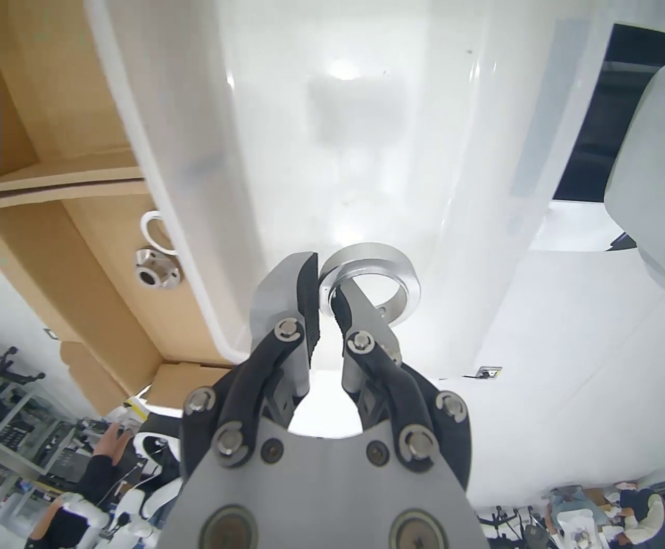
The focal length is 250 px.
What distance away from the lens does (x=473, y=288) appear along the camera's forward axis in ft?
0.567

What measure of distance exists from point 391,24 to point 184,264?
199mm

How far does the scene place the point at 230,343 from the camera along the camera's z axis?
202 mm

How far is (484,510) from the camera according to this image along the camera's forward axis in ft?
9.866

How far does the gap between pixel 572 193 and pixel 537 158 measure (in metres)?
0.575

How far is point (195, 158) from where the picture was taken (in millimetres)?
151

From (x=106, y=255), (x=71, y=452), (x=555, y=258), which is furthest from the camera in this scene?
(x=71, y=452)

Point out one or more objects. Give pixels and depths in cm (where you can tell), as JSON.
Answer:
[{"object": "metal flange", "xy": [156, 268], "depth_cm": 27.0}, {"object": "white washer", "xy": [151, 213]}, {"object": "metal ring", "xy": [408, 288]}]

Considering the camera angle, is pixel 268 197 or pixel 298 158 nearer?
pixel 298 158

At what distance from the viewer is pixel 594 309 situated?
1125mm

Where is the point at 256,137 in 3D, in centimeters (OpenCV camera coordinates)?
(-5.2, -11.0, 19.2)

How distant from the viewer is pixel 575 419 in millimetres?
1751

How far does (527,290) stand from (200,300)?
1.344 m

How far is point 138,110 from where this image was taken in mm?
108

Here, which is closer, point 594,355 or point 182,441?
point 182,441

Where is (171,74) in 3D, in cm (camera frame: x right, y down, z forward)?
(-8.1, -10.9, 12.5)

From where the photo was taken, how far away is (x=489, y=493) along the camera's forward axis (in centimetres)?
266.5

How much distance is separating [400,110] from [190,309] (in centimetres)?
31.4
